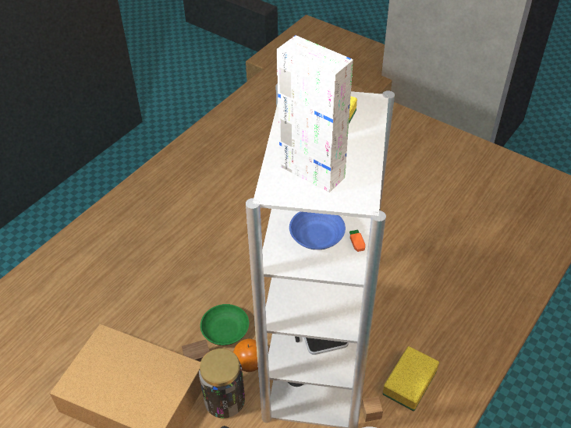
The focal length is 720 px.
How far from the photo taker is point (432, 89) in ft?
8.97

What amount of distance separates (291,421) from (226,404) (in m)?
0.13

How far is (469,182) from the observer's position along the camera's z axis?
5.962 feet

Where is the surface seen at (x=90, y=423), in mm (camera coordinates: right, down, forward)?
(-371, 400, 1370)

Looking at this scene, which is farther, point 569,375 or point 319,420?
point 569,375

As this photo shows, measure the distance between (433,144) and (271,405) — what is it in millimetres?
872

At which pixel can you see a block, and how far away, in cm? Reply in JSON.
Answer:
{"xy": [371, 408], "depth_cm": 135.9}

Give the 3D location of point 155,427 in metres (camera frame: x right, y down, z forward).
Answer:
(-0.234, 0.385, 1.295)

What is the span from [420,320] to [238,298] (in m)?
0.40

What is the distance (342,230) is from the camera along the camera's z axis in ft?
3.56

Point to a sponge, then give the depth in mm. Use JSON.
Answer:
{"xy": [410, 378], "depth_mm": 1398}

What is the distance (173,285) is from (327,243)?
2.028 ft

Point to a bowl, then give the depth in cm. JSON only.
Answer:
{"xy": [317, 230], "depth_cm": 110.5}

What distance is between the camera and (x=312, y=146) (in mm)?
920

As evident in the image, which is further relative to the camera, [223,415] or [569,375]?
[569,375]

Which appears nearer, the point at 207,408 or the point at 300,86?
the point at 300,86

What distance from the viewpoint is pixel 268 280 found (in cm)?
161.3

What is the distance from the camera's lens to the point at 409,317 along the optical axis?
5.049 feet

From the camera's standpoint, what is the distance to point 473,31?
97.33 inches

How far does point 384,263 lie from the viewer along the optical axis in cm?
164.1
